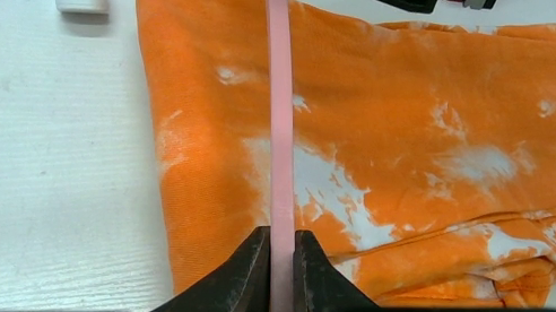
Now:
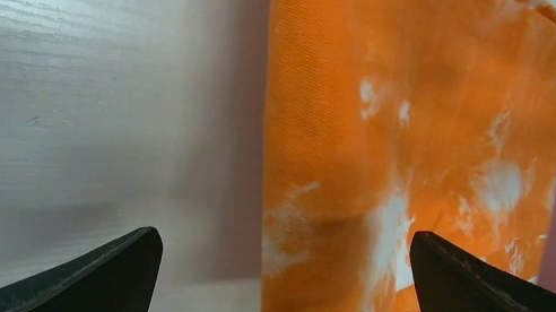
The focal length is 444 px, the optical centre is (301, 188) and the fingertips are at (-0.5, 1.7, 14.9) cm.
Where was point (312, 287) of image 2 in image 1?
[192, 179]
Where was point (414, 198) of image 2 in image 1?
[359, 173]
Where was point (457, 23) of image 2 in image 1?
[330, 46]
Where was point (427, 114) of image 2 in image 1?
[338, 109]
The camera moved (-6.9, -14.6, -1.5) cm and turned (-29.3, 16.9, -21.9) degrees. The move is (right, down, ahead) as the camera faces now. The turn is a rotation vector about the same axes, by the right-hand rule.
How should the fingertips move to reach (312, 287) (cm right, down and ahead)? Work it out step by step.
Same point in image 1: (192, 179)
Lens distortion: small
Without the rotation = (192, 179) rotated by (29.3, -16.9, 21.9) degrees = (67, -180)
Disparity in y = -180 - 287 = -467 px
Pixels from centre = -180 - 188 = -368 px
Depth = (focal length × move down - pixels from centre × move ahead) / disparity = (444 × (-14.6) - (-368) × (-1.5)) / (-467) = (-6482.4 - 552) / (-467) = -7034.4 / (-467) = 15.1 cm
Right of the camera = (x - centre x) × depth / focal length = (312 - 301) × 15.1 / 444 = 0.4 cm
Down from the camera = (y - centre y) × depth / focal length = (287 - 188) × 15.1 / 444 = 3.4 cm
From the fingertips = (right, down, depth) - fingertips = (0.4, 3.4, 15.1) - (-0.5, 1.7, 14.9) = (0.9, 1.7, 0.2) cm
Is that point where the fingertips would close? maybe
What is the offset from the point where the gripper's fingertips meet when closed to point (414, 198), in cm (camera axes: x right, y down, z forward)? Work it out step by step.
Same point in image 1: (359, 173)
Lens distortion: small
Without the rotation = (359, 173) rotated by (29.3, -16.9, 21.9) degrees = (277, -76)
Disparity in y = -76 - 198 = -274 px
Pixels from centre = -76 - 188 = -264 px
Depth = (focal length × move down - pixels from centre × move ahead) / disparity = (444 × (-14.6) - (-264) × (-1.5)) / (-274) = (-6482.4 - 396) / (-274) = -6878.4 / (-274) = 25.1 cm
Right of the camera = (x - centre x) × depth / focal length = (414 - 301) × 25.1 / 444 = 6.4 cm
Down from the camera = (y - centre y) × depth / focal length = (198 - 188) × 25.1 / 444 = 0.6 cm
From the fingertips = (right, down, depth) - fingertips = (6.4, 0.6, 25.1) - (-0.5, 1.7, 14.9) = (6.9, -1.1, 10.2) cm
Is that point where the fingertips would close? no
